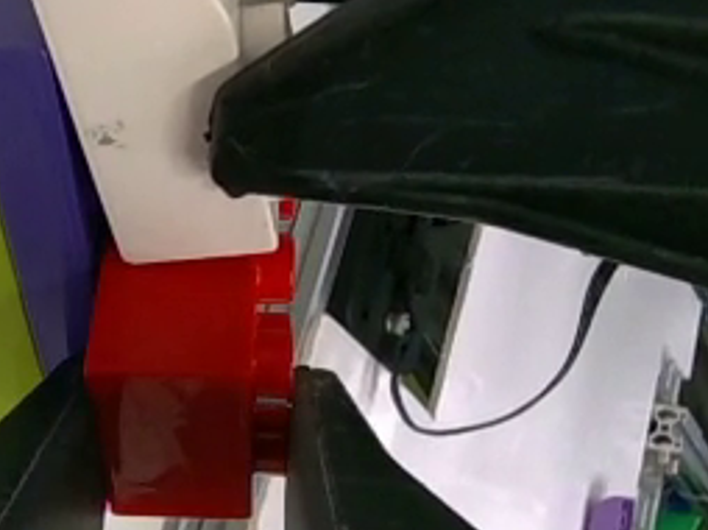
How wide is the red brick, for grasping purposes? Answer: Approx. 0.024 meters.
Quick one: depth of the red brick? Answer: Approx. 0.128 meters.
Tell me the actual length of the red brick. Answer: Approx. 0.034 meters.
